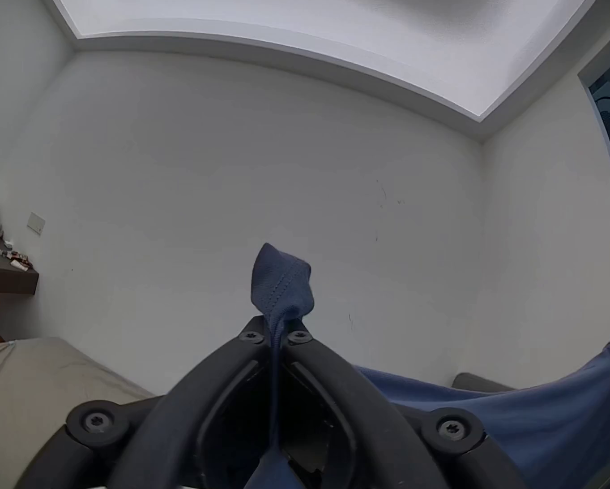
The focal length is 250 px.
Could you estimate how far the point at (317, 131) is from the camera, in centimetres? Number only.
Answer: 120.7
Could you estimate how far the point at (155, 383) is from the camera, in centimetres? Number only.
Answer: 94.1
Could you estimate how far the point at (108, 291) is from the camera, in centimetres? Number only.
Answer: 96.6
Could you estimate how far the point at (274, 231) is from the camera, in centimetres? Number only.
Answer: 111.0
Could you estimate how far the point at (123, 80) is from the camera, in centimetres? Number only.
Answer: 111.3
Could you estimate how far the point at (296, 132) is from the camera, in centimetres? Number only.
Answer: 119.2
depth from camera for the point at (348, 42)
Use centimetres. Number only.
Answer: 114.1
